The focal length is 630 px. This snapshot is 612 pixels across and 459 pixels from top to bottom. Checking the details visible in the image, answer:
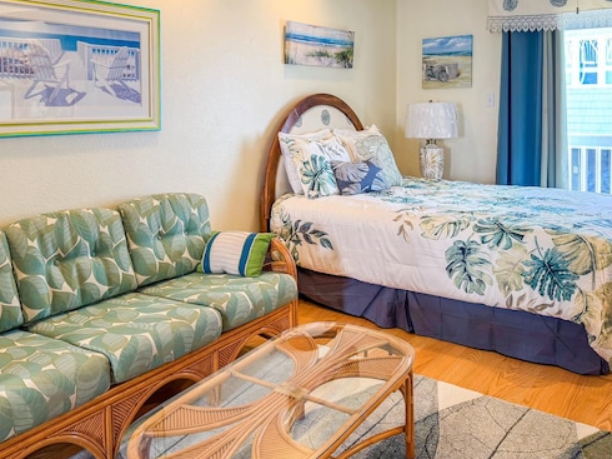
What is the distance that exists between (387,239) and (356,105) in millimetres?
1859

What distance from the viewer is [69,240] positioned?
272 centimetres

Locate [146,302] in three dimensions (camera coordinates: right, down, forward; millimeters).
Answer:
(-703, 319, 2756)

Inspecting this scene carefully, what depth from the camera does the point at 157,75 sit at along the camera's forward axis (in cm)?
331

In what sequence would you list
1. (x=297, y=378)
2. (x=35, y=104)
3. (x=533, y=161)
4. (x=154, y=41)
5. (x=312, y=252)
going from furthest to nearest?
(x=533, y=161) > (x=312, y=252) > (x=154, y=41) > (x=35, y=104) > (x=297, y=378)

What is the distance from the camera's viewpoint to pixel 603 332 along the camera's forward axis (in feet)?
9.91

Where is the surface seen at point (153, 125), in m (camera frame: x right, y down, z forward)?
(-0.83, -0.56, 3.34)

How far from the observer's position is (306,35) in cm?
441

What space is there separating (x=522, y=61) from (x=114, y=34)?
3260mm

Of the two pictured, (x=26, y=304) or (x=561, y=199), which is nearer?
(x=26, y=304)

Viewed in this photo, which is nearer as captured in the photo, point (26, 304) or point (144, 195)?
point (26, 304)

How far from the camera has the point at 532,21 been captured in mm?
4821

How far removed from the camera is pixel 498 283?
128 inches

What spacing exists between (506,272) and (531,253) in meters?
0.16

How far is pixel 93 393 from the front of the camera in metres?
2.13

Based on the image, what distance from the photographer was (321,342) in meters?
2.45

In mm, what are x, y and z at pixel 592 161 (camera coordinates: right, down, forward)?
(2304, -545, 5120)

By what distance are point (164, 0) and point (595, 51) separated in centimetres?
346

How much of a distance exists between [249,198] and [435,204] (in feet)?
3.92

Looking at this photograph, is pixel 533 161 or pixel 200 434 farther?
pixel 533 161

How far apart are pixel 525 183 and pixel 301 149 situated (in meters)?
2.04

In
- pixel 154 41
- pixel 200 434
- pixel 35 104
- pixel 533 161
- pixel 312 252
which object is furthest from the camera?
pixel 533 161

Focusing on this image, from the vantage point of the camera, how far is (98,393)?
2.15 meters
